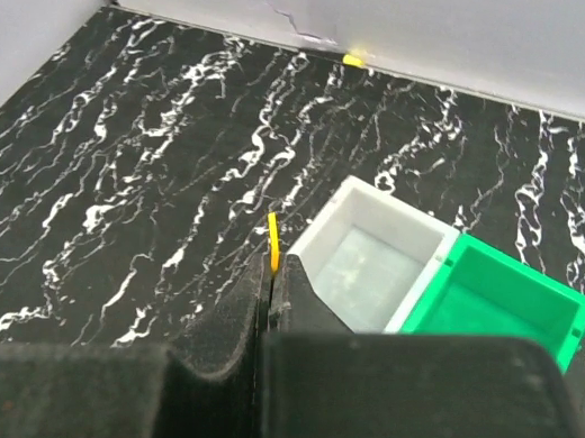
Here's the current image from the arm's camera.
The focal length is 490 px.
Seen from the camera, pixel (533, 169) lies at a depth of 55.8 centimeters.
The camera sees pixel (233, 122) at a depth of 64.5 centimeters.
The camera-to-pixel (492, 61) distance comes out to 60.4 centimeters.
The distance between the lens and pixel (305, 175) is 58.8 centimeters.
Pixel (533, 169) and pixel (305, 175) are 26.7 centimeters apart.
